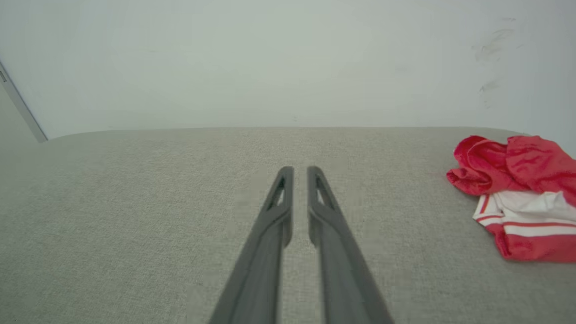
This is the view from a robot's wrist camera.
range to the spot at pixel (543,155): 24.3 cm
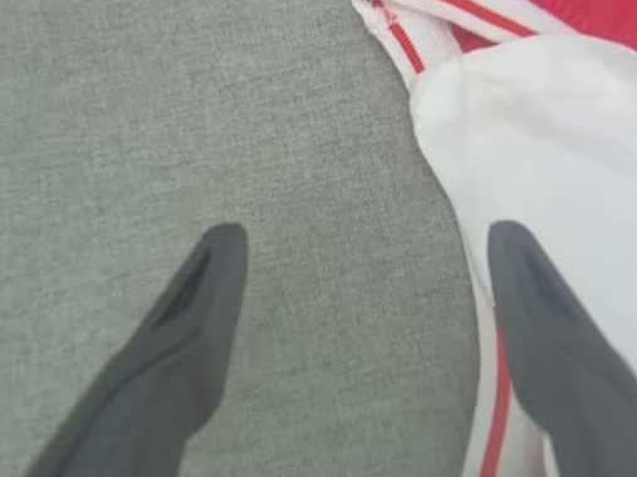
range to the spot at pixel (132,221): 18.3 cm
